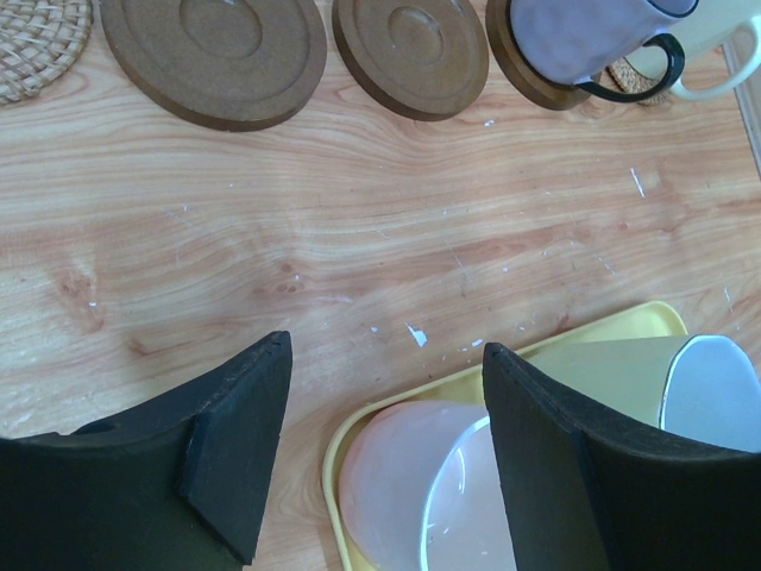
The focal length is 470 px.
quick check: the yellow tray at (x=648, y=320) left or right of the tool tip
Right, as far as I can tell.
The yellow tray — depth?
I'd estimate 0.358 m.
